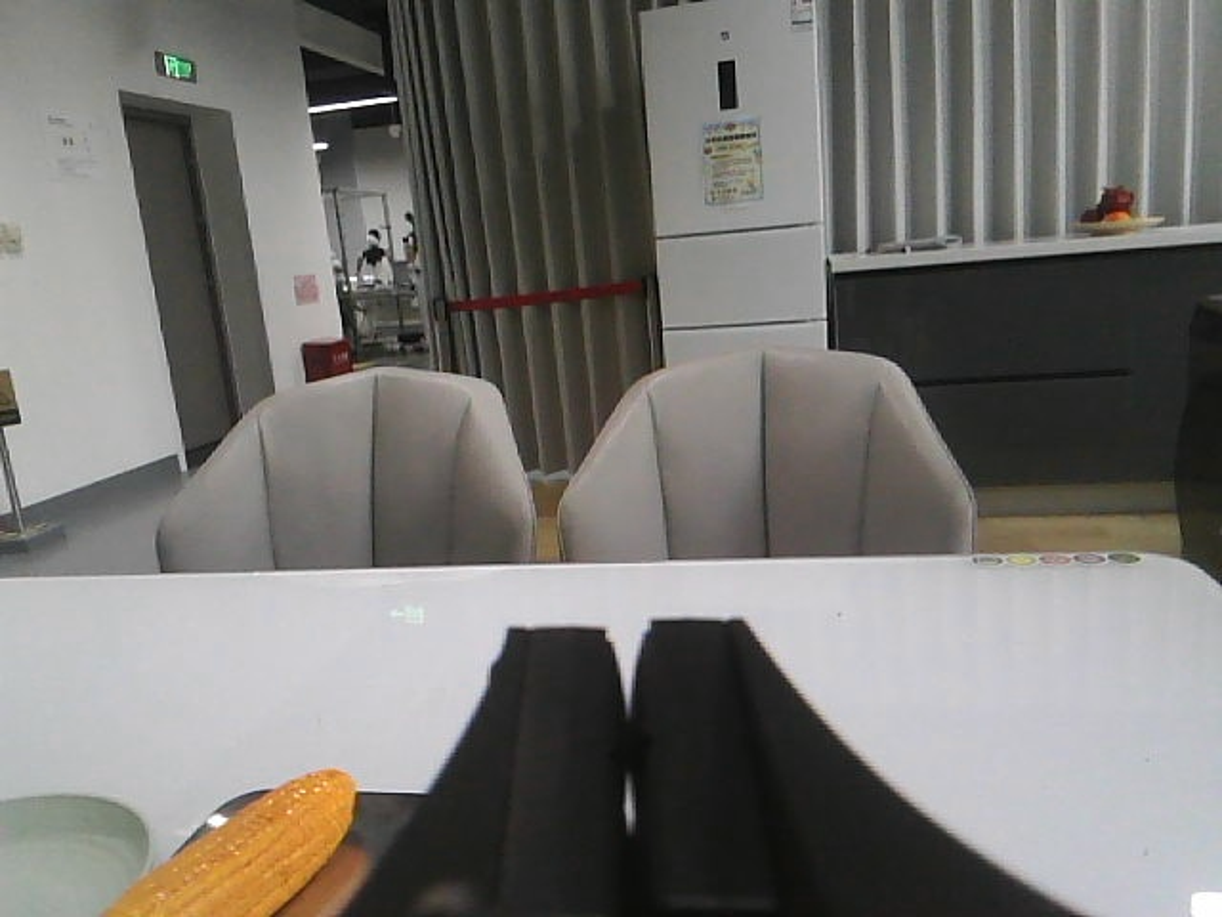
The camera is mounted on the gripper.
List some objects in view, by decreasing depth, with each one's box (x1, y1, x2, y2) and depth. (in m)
1. red fruit: [1098, 185, 1136, 216]; 3.064 m
2. beige upholstered chair: [157, 369, 535, 571]; 1.290 m
3. beige upholstered chair: [558, 350, 976, 562]; 1.185 m
4. pale green plate: [0, 795, 149, 917]; 0.515 m
5. orange bread-shaped object: [103, 770, 355, 917]; 0.395 m

